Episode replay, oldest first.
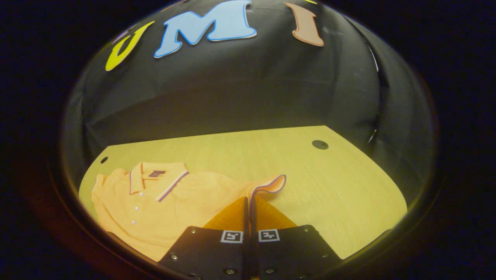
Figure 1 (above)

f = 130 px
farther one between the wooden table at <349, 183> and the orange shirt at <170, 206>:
wooden table
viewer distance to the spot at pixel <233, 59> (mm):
285
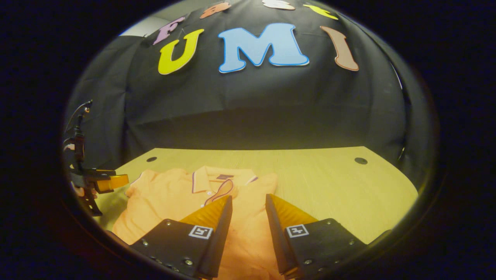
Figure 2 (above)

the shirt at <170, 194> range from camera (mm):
209
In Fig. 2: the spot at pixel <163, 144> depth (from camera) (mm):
569
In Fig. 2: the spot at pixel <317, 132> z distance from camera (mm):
431
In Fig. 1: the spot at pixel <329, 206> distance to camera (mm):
157
